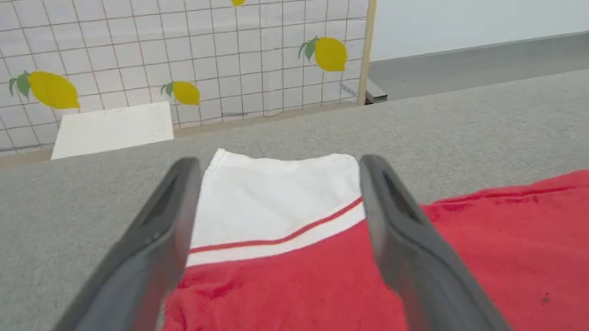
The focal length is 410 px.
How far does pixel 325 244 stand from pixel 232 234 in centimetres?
6.2

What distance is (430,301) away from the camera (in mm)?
73

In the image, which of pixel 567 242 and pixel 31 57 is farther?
pixel 31 57

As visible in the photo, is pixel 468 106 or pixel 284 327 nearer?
pixel 284 327

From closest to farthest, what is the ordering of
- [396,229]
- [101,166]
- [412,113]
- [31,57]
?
[396,229], [101,166], [412,113], [31,57]

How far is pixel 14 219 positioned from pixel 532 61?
1474 mm

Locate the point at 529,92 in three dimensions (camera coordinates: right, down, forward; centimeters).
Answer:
(26.3, -8.3, 46.5)

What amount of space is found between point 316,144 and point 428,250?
29.1 cm

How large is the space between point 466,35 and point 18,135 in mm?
1213

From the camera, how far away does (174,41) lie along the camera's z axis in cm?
78.1

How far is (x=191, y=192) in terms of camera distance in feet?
0.322

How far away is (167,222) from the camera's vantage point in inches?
3.29

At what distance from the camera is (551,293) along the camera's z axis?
245 millimetres

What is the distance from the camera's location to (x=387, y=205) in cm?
9.2

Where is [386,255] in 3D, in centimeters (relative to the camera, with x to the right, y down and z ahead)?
(2.0, 1.9, 8.9)

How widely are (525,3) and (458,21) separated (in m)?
0.226

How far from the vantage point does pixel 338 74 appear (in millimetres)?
951

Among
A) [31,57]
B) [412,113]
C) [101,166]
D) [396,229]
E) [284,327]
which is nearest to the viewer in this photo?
[396,229]

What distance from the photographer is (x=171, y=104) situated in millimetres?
861

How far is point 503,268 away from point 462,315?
0.217m

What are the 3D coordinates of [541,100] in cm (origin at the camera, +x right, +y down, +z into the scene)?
(26.6, -7.1, 44.8)

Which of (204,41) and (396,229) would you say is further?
(204,41)

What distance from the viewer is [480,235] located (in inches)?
10.87
